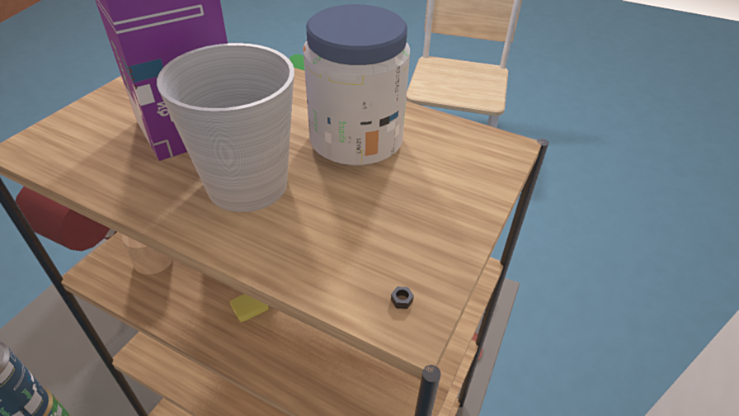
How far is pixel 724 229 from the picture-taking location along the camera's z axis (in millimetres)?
2376

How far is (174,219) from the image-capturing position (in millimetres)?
386

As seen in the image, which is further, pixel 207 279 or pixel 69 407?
pixel 69 407

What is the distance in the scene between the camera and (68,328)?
0.91 metres

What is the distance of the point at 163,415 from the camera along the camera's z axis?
79.0 cm

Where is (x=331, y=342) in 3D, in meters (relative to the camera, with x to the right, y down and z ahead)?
(-0.037, 0.132, 0.505)

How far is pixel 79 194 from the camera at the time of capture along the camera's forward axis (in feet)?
1.32

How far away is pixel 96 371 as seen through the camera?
85.4 cm

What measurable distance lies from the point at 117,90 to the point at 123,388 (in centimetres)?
42.4

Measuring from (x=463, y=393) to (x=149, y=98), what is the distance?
62.6cm

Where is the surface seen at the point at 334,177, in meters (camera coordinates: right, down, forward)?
(-0.029, -0.026, 0.425)

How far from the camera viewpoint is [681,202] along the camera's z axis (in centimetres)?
250.6

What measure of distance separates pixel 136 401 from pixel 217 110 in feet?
1.96

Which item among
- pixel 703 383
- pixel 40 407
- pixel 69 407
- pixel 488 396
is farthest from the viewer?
pixel 488 396

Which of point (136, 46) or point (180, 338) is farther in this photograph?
point (180, 338)

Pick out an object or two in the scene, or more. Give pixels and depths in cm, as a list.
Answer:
- cup [236, 135]: 33.2 cm
- plug [247, 307]: 52.1 cm
- jar [356, 82]: 37.5 cm
- nut [404, 293]: 33.7 cm

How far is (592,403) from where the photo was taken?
69.05 inches

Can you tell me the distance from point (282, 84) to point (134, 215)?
15.0 cm
